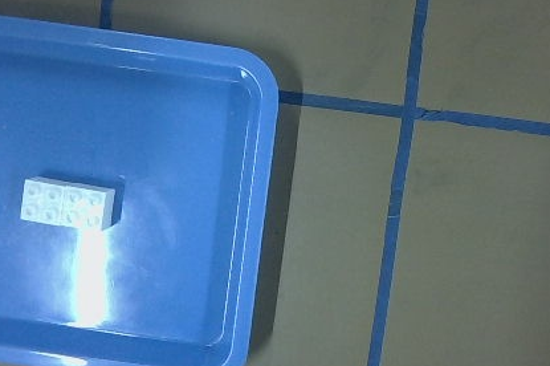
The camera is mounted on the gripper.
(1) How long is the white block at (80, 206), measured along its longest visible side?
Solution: ~6.7 cm
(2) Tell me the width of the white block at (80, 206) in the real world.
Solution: ~3.3 cm
